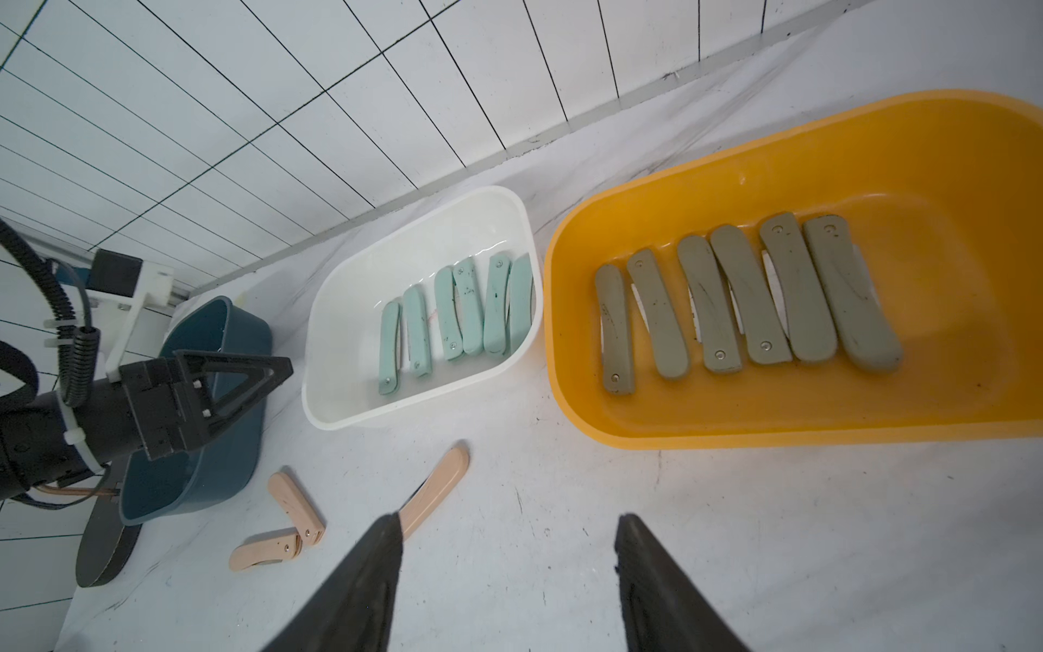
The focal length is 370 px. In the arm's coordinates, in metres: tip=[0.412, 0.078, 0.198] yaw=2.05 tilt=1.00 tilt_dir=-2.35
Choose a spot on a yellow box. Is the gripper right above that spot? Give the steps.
Yellow box: pixel (925, 166)
Going straight down, the gripper lands at: (629, 527)
Error right in the image ~ 0.195 m
Error up in the image ~ 0.174 m
Image right, in the arm's axes = (cos(yaw), sin(yaw)) = (cos(2.05), sin(2.05)) = (-0.461, 0.887)
Image up, in the arm's axes = (-sin(yaw), cos(yaw)) = (-0.887, -0.461)
Move = error right * image right + error up * image up = 0.195 * (-0.461, 0.887) + 0.174 * (-0.887, -0.461) = (-0.244, 0.093) m
New position = tip + move = (0.412, 0.078) + (-0.244, 0.093) = (0.168, 0.171) m
Distance to move = sqrt((-0.244)**2 + 0.093**2) = 0.261 m
Lined up (within 0.02 m)? 0.261 >= 0.02, so no
